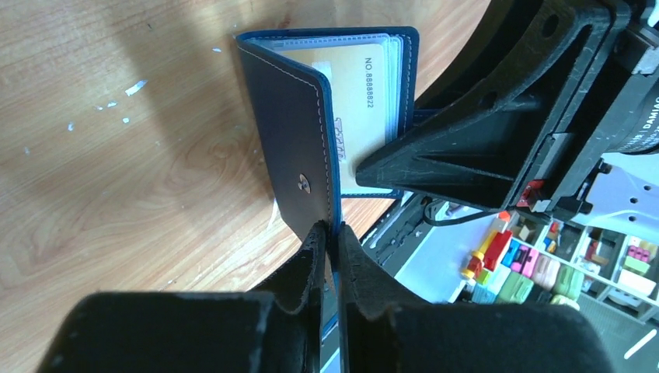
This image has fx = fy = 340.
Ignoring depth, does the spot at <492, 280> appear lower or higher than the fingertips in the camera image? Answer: The spot at <492, 280> is lower in the camera image.
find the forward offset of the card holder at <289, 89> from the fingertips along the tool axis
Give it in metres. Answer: 0.030 metres from the fingertips.
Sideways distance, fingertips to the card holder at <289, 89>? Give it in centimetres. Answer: For the card holder at <289, 89>: 1.6 centimetres to the left.
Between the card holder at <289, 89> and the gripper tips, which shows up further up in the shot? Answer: In the shot, the card holder at <289, 89> appears further up.
